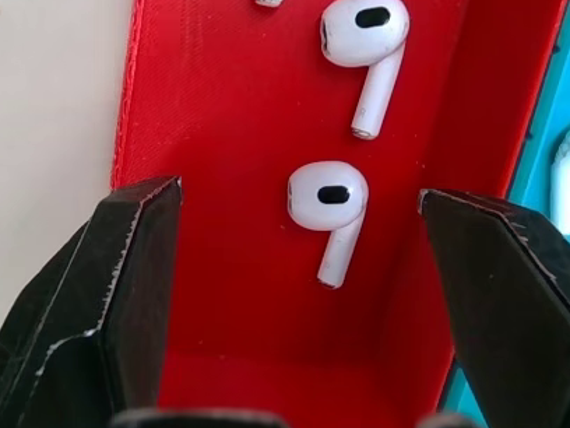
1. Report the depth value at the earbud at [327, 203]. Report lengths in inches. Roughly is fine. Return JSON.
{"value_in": 5}
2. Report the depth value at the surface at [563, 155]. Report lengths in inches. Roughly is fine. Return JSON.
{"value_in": 5}
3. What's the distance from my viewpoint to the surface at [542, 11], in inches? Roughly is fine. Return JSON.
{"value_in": 4}
